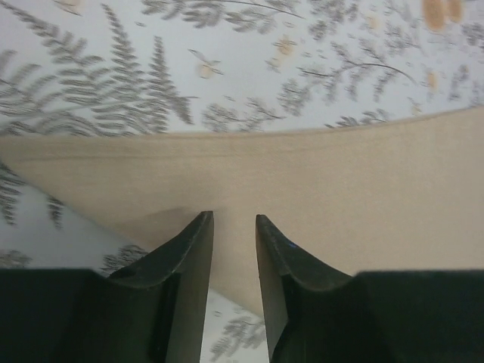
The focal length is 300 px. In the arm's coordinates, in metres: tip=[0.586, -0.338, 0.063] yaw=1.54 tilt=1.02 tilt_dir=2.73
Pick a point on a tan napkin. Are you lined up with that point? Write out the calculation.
Tan napkin: at (387, 196)
Spot straight below the gripper: (207, 216)
Offset right in the image ≈ 0.168 m
Offset up in the image ≈ 0.012 m
Image right, in the arm's axes = (cos(yaw), sin(yaw)) = (cos(1.54), sin(1.54)) = (0.031, 1.000)
Image up, in the arm's axes = (-sin(yaw), cos(yaw)) = (-1.000, 0.031)
Move = offset right × image right + offset up × image up = 0.168 × (0.031, 1.000) + 0.012 × (-1.000, 0.031) = (-0.007, 0.168) m
Target = tip + move = (0.586, -0.338) + (-0.007, 0.168) = (0.579, -0.170) m
Distance to move = √((-0.007)² + 0.168²) = 0.168 m
Lined up (within 0.02 m)? 0.168 ≥ 0.02, so no
